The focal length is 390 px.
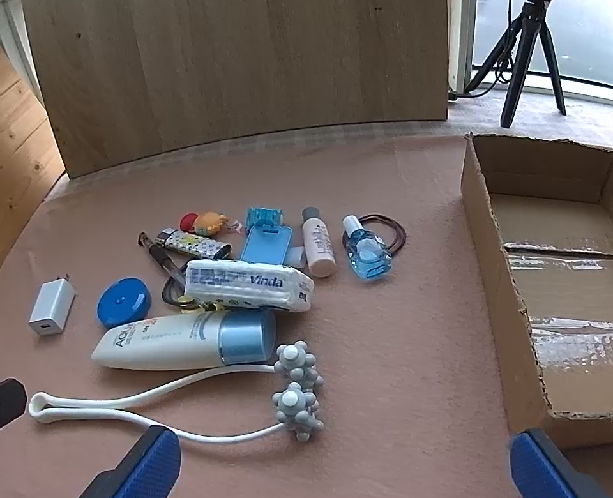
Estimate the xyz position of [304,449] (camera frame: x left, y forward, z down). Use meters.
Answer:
(0.003, 0.211, 0.117)

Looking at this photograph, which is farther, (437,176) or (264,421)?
(437,176)

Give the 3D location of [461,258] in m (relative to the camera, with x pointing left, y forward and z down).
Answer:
(-0.124, 0.300, 0.005)

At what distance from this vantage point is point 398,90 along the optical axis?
458mm

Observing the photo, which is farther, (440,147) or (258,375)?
(440,147)

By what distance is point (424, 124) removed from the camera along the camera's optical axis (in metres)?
0.473

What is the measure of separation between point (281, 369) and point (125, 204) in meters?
0.327

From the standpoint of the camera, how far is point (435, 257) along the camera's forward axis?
304 mm

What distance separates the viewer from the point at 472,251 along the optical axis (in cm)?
30.3

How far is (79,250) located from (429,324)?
36.8 centimetres

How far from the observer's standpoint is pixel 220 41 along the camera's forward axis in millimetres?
431

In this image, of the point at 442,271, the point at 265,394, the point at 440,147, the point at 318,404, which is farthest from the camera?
the point at 440,147

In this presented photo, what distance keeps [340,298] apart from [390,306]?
1.47 inches

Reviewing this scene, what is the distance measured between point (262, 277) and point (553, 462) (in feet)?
0.626

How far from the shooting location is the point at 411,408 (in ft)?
0.719

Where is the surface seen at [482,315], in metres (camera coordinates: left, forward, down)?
(-0.126, 0.259, 0.045)

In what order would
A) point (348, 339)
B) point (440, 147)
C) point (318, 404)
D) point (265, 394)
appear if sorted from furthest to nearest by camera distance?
1. point (440, 147)
2. point (348, 339)
3. point (265, 394)
4. point (318, 404)

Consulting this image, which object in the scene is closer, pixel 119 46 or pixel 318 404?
pixel 318 404

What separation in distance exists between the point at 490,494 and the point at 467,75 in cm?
56.3

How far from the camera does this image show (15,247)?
432mm

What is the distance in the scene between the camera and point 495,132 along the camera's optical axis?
17.66 inches

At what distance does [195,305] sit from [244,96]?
0.961ft

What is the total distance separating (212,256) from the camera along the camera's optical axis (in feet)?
1.053
